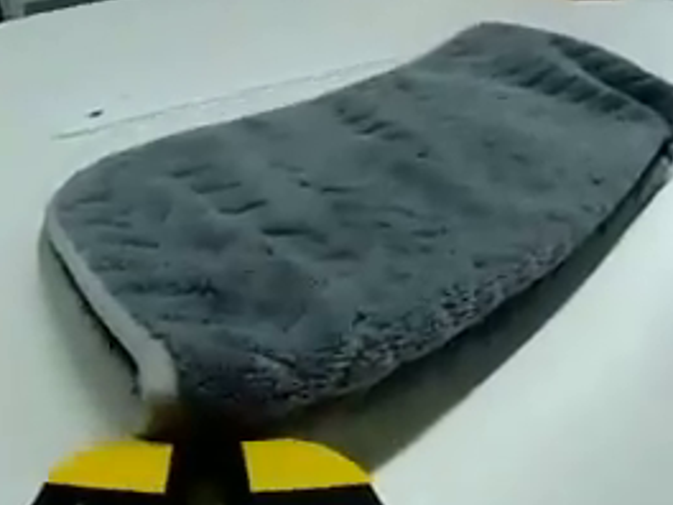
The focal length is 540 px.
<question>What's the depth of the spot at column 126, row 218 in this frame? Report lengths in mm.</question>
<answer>Roughly 168 mm</answer>
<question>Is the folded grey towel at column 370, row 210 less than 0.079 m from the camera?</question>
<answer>No</answer>
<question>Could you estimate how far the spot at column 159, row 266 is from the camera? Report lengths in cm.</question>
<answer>Roughly 15.0 cm</answer>
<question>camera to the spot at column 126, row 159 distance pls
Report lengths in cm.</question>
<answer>Roughly 20.0 cm</answer>
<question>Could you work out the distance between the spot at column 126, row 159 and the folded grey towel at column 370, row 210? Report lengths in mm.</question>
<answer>Roughly 98 mm</answer>
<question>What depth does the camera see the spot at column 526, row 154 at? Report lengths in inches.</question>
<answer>Roughly 9.3 in</answer>
